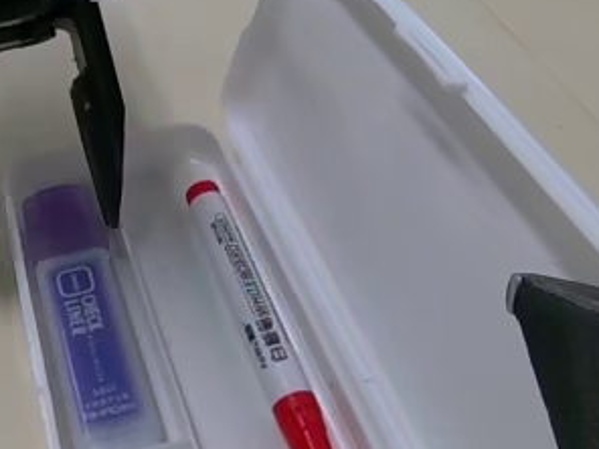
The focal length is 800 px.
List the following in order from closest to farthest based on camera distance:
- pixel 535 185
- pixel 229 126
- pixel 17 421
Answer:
1. pixel 535 185
2. pixel 17 421
3. pixel 229 126

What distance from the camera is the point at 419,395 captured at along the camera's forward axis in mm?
226

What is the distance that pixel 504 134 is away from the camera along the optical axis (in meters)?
0.19

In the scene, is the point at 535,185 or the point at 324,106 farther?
the point at 324,106

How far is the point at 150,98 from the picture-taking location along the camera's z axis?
35.0 cm

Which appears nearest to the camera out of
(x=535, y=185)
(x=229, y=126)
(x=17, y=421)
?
(x=535, y=185)

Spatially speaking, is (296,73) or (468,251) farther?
(296,73)

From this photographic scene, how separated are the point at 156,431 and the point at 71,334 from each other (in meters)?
0.04

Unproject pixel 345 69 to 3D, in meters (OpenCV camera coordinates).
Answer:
(0.013, -0.048, 0.251)

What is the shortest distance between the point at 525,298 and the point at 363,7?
0.488 ft

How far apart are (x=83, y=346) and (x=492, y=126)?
13.4cm

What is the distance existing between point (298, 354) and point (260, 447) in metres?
0.03

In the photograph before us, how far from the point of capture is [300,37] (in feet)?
0.90

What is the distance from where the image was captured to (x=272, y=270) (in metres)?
0.28

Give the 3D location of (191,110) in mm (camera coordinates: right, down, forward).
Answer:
(-48, -50, 347)

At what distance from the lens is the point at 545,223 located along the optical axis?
0.18 m

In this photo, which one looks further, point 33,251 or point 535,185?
point 33,251

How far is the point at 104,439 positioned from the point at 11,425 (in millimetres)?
31

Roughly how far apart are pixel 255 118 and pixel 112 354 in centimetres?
11.0

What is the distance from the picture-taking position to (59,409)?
9.29 inches

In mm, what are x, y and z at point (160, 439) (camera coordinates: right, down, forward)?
(-41, 64, 232)

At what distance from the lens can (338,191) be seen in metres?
0.26

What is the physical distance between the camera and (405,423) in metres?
0.23
